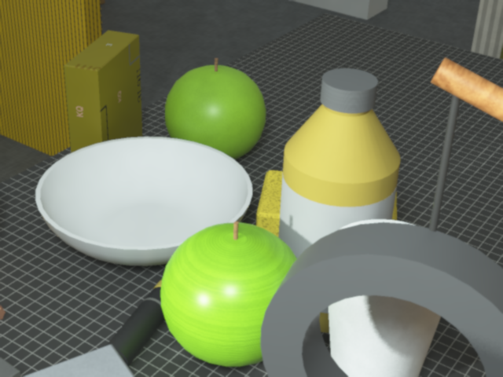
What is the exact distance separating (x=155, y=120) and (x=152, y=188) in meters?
0.126

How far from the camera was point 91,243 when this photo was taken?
1.691 feet

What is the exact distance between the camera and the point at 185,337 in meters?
0.452

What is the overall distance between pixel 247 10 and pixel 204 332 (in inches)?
96.55

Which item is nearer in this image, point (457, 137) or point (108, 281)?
point (108, 281)

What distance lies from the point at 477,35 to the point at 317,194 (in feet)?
6.629

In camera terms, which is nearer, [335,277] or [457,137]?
[335,277]

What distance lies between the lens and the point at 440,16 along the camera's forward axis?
2820 mm

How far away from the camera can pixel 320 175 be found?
457 millimetres

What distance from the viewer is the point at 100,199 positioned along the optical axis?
2.007 feet

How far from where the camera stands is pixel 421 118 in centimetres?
76.0

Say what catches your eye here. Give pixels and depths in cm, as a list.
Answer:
- bowl [141,197]: 62.3 cm

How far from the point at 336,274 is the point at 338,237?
0.018 m

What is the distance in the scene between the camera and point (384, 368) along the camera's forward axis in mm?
445

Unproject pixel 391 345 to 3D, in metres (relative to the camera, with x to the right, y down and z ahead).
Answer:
(0.072, 0.080, 0.433)

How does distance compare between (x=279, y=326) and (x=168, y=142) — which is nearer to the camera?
(x=279, y=326)

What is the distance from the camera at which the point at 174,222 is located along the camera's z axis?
59.6cm

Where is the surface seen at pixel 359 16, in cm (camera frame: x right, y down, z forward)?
(35.3, -56.3, 277.0)
